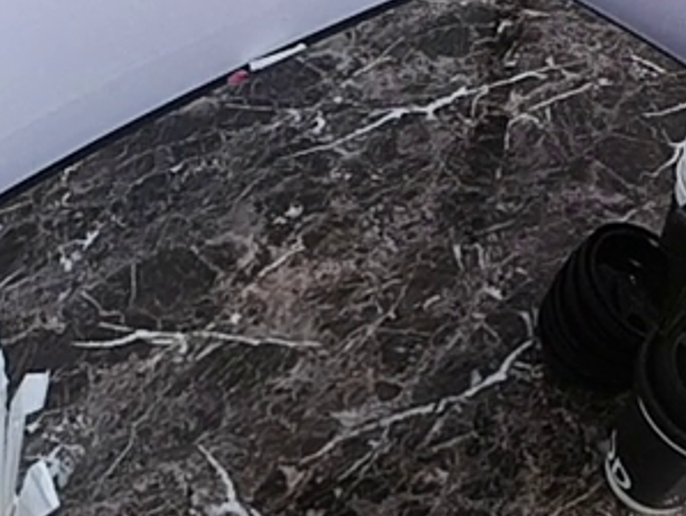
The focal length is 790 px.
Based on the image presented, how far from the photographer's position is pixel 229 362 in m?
0.52

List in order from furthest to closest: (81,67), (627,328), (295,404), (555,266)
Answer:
1. (81,67)
2. (555,266)
3. (295,404)
4. (627,328)

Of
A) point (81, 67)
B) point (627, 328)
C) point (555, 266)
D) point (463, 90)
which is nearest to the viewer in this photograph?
point (627, 328)

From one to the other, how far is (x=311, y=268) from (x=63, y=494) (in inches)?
9.25

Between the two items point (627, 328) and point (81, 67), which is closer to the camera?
point (627, 328)

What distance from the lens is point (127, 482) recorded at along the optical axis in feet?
1.50

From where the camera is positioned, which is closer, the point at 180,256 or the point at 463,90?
the point at 180,256

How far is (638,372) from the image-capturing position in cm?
38.8

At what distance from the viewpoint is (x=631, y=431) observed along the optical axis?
1.332 ft

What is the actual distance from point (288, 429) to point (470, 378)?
0.406 feet

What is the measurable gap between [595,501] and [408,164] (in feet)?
1.02

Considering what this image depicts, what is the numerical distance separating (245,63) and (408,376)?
0.39 m

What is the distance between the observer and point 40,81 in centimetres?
61.0

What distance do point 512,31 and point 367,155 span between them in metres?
0.26

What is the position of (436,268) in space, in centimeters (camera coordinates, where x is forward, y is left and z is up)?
(57.3, -6.8, -0.7)

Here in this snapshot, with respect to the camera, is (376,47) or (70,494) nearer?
(70,494)

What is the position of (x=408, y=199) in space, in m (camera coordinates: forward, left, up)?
(0.619, -0.051, 0.046)

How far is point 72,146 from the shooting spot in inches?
26.49

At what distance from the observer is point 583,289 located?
46.5cm

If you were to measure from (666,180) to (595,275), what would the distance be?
23.2cm

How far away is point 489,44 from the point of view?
0.77 metres

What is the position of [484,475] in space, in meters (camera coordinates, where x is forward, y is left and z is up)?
(0.465, -0.087, -0.131)

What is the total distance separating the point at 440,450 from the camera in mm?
476
